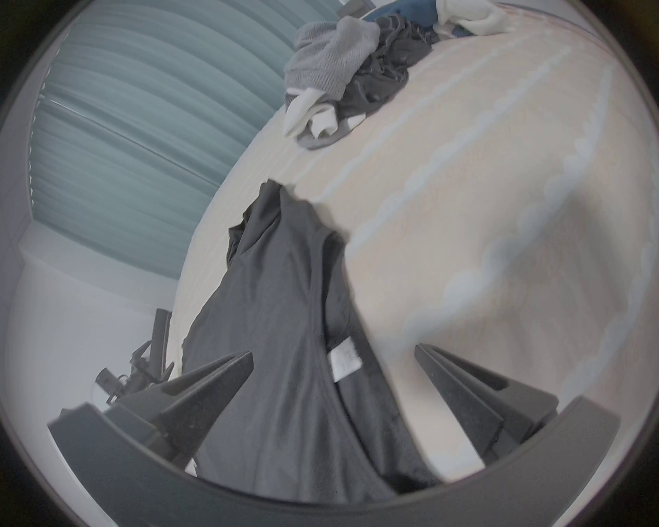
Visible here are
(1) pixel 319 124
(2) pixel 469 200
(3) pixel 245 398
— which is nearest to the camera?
(2) pixel 469 200

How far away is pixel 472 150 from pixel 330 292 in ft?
0.473

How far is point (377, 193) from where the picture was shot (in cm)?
13.6

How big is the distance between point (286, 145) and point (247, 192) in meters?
0.154

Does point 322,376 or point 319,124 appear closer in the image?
point 322,376

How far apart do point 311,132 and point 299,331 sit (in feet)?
0.806

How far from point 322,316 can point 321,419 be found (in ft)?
0.234

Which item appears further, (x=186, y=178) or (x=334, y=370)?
(x=186, y=178)

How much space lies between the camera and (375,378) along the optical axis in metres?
0.088

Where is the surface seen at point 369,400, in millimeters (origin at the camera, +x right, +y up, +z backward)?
(22, -76, -83)

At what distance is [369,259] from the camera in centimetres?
12.3

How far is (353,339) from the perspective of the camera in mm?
104

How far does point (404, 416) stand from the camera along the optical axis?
0.074 metres

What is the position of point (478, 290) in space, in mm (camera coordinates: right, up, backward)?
(75, -13, -73)

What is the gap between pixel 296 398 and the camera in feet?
0.368

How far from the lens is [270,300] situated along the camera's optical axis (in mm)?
168

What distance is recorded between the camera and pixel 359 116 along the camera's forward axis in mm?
181

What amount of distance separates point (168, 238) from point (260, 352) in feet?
7.448

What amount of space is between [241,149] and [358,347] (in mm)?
1606

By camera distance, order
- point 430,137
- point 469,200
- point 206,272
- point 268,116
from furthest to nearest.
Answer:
point 268,116
point 206,272
point 430,137
point 469,200

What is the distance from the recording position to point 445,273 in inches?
3.42

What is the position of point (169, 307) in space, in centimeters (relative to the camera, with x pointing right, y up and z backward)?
(-211.3, -57.5, -182.5)

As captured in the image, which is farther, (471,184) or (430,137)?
(430,137)
